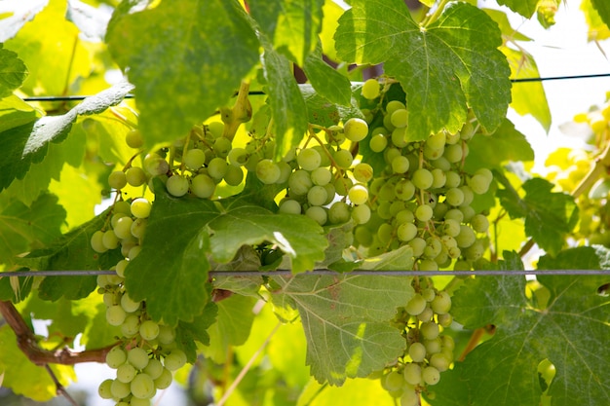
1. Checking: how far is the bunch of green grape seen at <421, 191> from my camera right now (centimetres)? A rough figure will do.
~71 centimetres
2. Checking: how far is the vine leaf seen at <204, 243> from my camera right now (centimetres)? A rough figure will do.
~59 centimetres
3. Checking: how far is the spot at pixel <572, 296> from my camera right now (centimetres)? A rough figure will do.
~77 centimetres
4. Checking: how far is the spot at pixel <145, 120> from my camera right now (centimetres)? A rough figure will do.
~52 centimetres
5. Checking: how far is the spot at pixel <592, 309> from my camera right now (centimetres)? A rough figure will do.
~76 centimetres
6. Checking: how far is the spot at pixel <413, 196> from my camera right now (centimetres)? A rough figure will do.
~72 centimetres
